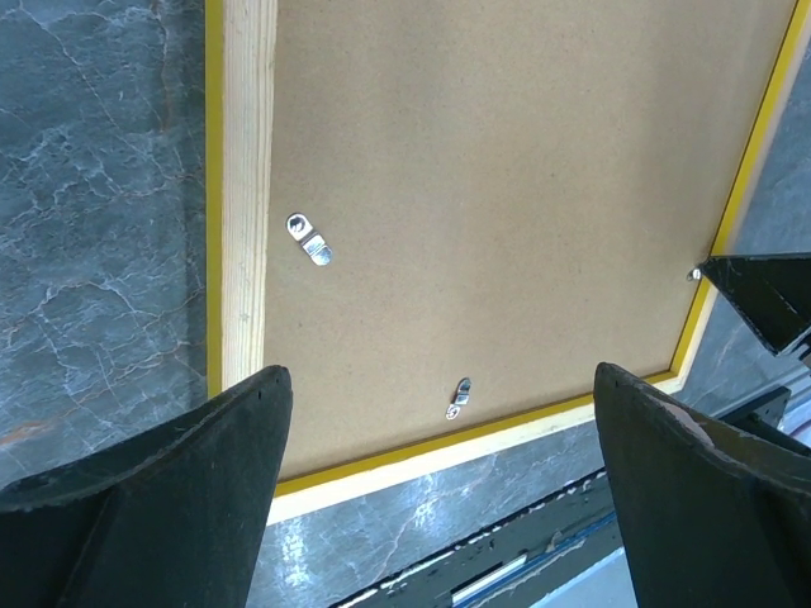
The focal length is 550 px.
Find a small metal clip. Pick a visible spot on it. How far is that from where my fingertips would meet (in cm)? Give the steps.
Where the fingertips would meet: at (440, 374), depth ≈ 14.9 cm
Small metal clip: at (302, 231), depth ≈ 20.3 cm
Forward = object depth - fingertip depth = 20.3 - 14.9 = 5.4 cm
Right of the fingertips ≈ -5.2 cm
Down from the fingertips ≈ -4.6 cm
Distance = √(forward² + right² + down²) = √(5.4² + (-5.2)² + (-4.6)²) = 8.8 cm
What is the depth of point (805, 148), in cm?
41.8
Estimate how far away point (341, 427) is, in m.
0.253
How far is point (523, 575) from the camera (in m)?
0.427
